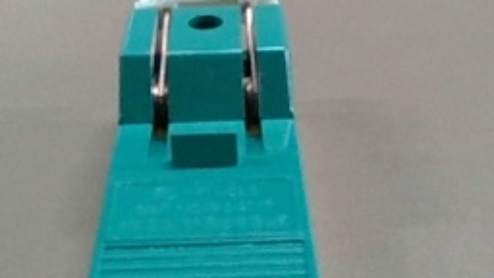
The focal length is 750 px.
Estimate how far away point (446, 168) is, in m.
0.215
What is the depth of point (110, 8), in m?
0.315
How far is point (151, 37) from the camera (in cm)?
18.4
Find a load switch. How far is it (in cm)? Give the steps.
Pixel: (207, 226)
Endpoints: (101, 209), (309, 209)
Size in the image = 309 - 101 = 208 px
Real size ~ 4.3 cm
Distance = focal length * real size / size in the image = 750 * 4.3 / 208 = 15.5 cm
